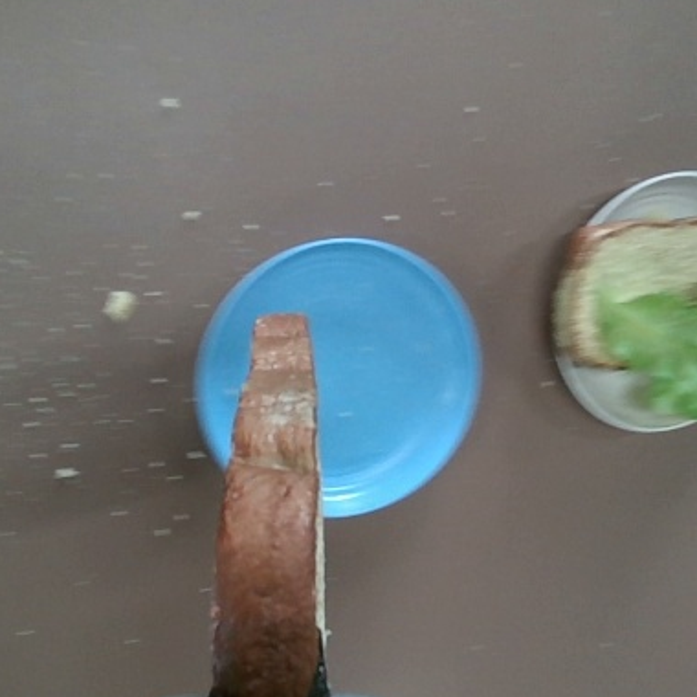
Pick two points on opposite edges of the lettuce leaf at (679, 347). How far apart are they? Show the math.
Actual span ≈ 9.2 cm
Edge pixels: (671, 294), (691, 417)
Apparent span = sqrt((691 - 671)^2 + (417 - 294)^2) = 125 px
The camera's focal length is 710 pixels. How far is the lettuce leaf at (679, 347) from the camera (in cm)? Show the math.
Distance from the camera = focal length * actual span / apparent span = 710 * 9.2 / 125 = 52.3 cm
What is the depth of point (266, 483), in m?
0.124
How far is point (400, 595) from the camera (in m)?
0.573
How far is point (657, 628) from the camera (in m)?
0.642
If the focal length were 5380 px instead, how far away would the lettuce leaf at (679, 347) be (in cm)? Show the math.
Distance from the camera = focal length * actual span / apparent span = 5380 * 9.2 / 125 = 396.0 cm
